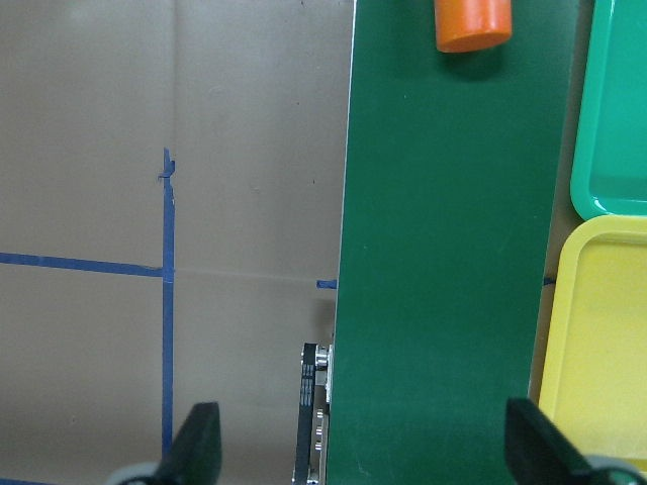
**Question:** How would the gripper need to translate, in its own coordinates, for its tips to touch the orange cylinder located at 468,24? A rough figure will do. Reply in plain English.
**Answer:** The move is 8 cm to the right, 18 cm up and 15 cm forward.

